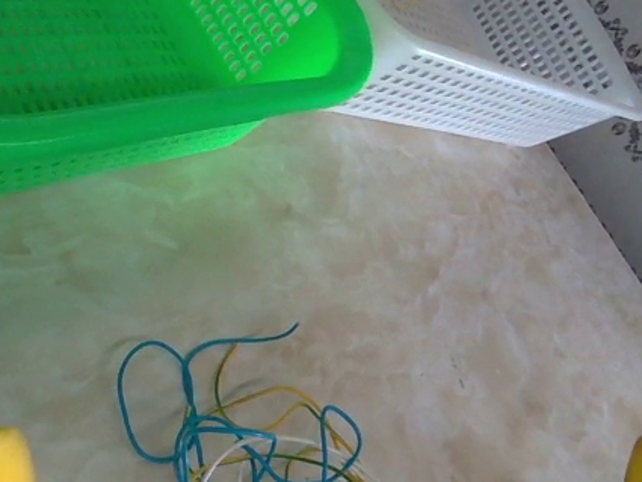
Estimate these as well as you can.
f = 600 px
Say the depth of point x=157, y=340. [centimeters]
Around 27.1 cm
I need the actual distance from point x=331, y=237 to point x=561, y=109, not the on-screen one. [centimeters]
Around 23.1 cm
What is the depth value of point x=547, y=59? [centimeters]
Around 58.3 cm
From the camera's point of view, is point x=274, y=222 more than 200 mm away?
Yes
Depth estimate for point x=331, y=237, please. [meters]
Around 0.369 m
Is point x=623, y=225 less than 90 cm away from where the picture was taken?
Yes
